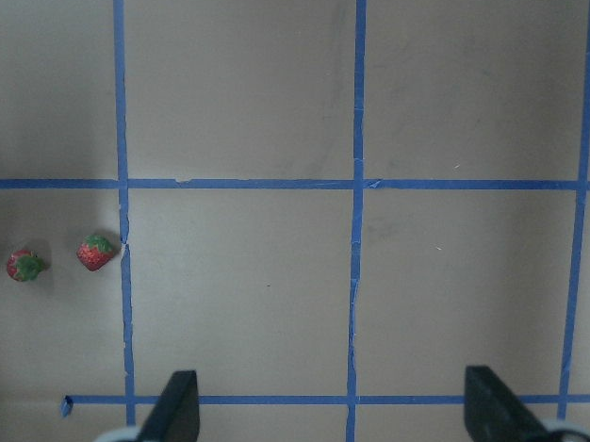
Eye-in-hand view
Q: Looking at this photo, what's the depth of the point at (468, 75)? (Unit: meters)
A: 0.442
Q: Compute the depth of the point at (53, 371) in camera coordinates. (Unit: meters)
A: 0.482
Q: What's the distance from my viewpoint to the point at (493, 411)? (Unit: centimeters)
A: 12.4
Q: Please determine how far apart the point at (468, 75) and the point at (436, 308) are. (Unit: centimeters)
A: 24.5
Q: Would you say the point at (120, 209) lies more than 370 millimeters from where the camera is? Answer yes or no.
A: Yes.
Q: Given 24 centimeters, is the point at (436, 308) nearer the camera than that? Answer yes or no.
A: No.
